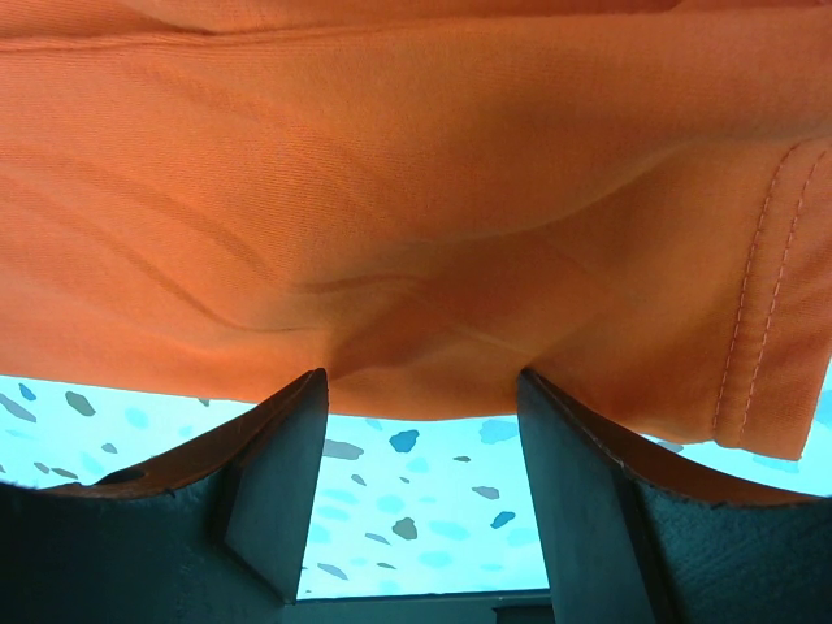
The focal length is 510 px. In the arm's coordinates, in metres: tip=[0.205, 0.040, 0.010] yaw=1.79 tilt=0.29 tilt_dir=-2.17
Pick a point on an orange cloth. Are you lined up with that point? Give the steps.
Orange cloth: pixel (423, 200)
Going straight down, the gripper lands at: (422, 377)
Offset right in the image ≈ 0.002 m
Offset up in the image ≈ 0.058 m
Image right, in the arm's axes = (cos(yaw), sin(yaw)) = (cos(1.79), sin(1.79)) = (-0.217, 0.976)
Image up, in the arm's axes = (-sin(yaw), cos(yaw)) = (-0.976, -0.217)
Move = offset right * image right + offset up * image up = 0.002 * (-0.217, 0.976) + 0.058 * (-0.976, -0.217) = (-0.057, -0.011) m
Target = tip + move = (0.205, 0.040) + (-0.057, -0.011) = (0.148, 0.029) m
Distance to move = sqrt((-0.057)^2 + (-0.011)^2) = 0.058 m
Lined up (within 0.02 m)? 0.058 >= 0.02, so no
